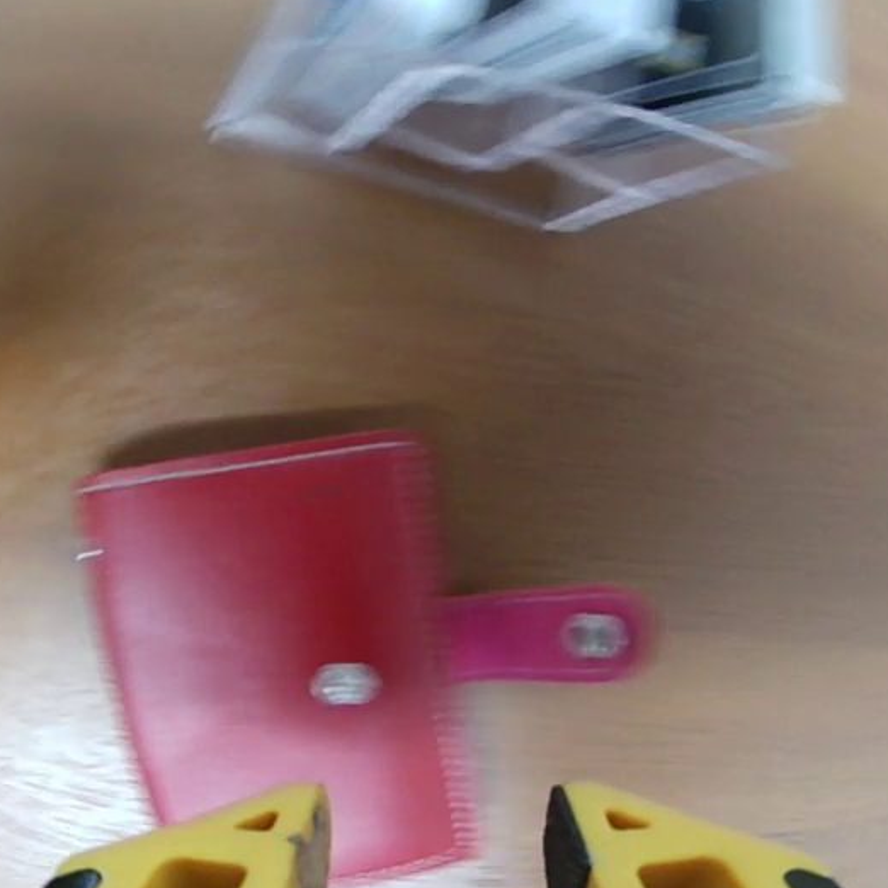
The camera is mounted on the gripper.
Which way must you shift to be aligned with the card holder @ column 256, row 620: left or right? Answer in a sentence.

Compared with the jaws, the card holder @ column 256, row 620 is off to the left.

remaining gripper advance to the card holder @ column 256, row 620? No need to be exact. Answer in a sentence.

Counting only the direction the gripper points, the card holder @ column 256, row 620 is ahead of the jaw tips by 0.06 metres.

